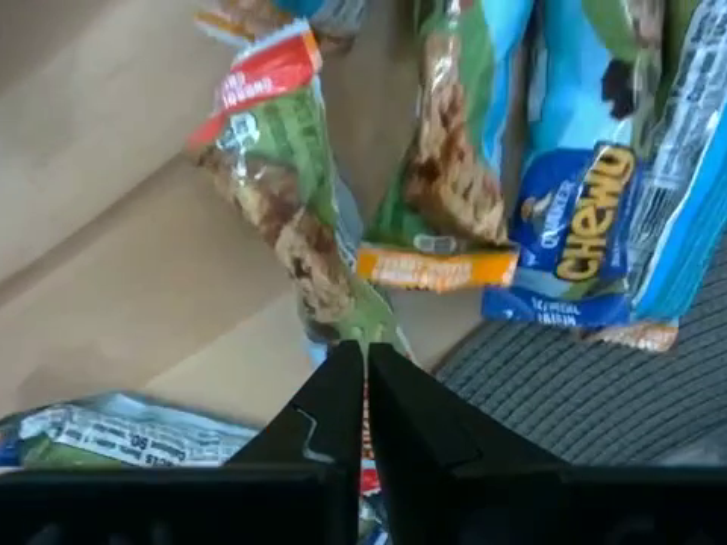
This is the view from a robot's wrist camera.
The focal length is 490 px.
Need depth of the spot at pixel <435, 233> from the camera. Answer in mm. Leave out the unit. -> 125
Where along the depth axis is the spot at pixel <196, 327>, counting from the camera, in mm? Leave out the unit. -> 144
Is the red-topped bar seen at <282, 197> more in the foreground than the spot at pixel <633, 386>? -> yes
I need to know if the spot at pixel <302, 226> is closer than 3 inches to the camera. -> no
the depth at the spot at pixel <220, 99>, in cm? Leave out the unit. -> 11.6
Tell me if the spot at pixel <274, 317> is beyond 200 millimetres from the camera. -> no
